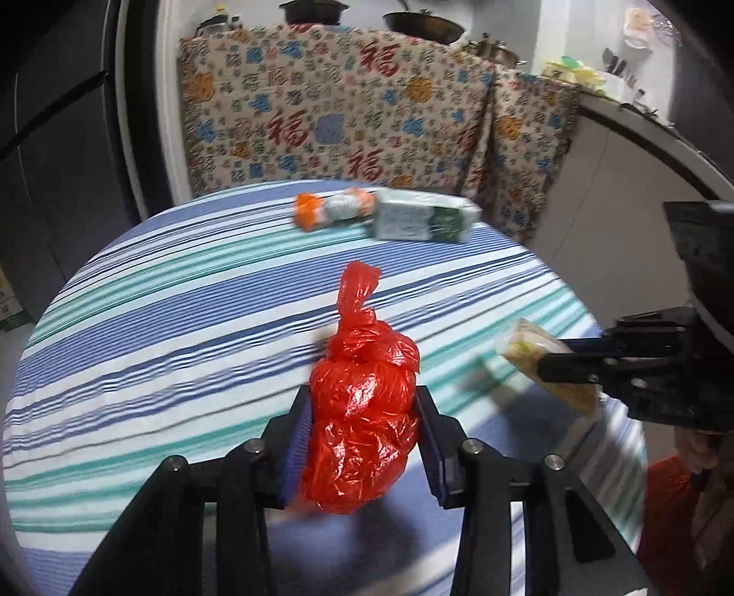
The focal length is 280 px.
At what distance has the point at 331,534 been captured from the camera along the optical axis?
0.109m

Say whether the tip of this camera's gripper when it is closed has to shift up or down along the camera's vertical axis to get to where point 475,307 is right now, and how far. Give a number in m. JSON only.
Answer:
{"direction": "up", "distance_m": 0.043}

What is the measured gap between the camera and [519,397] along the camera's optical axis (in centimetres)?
17.6

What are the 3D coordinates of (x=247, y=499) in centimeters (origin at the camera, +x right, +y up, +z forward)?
(-2.8, -4.4, 5.3)

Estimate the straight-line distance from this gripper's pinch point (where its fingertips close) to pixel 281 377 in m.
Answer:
0.066

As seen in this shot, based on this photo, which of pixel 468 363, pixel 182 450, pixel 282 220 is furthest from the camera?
pixel 282 220

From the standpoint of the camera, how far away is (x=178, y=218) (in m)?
0.301

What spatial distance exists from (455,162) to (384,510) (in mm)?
1033

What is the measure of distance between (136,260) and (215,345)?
0.181 metres

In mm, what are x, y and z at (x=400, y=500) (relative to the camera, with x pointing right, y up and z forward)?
(20, -98, 126)

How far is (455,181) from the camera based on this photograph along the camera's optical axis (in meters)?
0.920

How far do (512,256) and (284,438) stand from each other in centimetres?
34.2

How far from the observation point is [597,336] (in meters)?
0.234

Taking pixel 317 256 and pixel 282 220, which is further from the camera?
pixel 282 220

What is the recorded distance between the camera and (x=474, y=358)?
7.82 inches

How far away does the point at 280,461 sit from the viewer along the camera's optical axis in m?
0.069

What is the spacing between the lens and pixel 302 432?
90mm

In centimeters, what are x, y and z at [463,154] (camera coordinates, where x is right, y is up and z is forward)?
(35.9, 57.7, 83.1)

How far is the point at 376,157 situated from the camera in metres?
0.775

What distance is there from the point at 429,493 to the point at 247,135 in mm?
839

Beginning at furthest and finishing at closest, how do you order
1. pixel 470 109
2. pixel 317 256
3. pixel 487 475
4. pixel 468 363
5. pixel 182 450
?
pixel 470 109 → pixel 317 256 → pixel 468 363 → pixel 182 450 → pixel 487 475

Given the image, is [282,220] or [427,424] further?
[282,220]

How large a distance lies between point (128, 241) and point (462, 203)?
42.5 cm

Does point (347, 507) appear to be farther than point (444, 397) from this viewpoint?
No

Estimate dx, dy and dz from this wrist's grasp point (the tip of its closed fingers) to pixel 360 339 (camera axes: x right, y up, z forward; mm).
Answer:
(0, 25, -10)

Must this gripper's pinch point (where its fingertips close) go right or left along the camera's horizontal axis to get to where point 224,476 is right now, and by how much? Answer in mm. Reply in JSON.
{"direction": "left", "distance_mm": 36}

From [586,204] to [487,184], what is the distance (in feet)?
1.251
